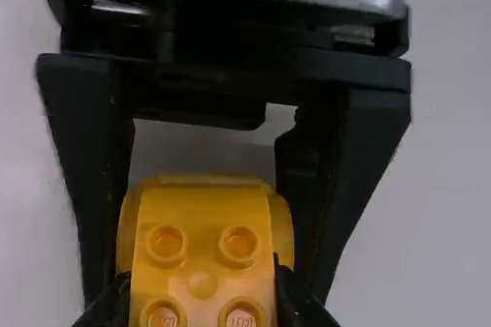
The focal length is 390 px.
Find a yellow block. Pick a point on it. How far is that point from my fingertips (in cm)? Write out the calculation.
Where the fingertips would meet: at (204, 290), depth ≈ 9.5 cm
Yellow block: at (199, 236), depth ≈ 8.8 cm
Forward = object depth - fingertip depth = 8.8 - 9.5 = -0.7 cm
Right of the fingertips ≈ -0.1 cm
Down from the fingertips ≈ -1.5 cm
Straight-line distance = √(forward² + right² + down²) = √((-0.7)² + (-0.1)² + (-1.5)²) = 1.7 cm
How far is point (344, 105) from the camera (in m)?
0.095
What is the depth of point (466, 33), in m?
0.225
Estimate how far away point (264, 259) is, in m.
0.087
